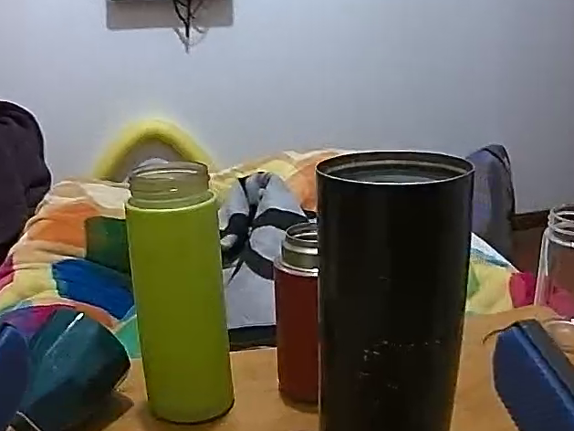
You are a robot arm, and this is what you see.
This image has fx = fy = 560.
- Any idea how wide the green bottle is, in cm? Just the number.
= 5.8
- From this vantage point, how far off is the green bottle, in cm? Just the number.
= 34.1
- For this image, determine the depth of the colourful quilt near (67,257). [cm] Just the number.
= 83.5
